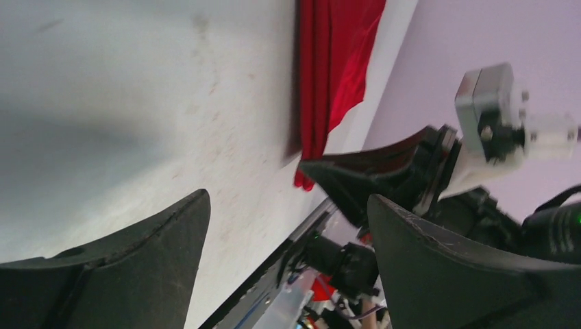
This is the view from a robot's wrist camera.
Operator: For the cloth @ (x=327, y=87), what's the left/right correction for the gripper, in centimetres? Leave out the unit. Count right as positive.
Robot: 3.3
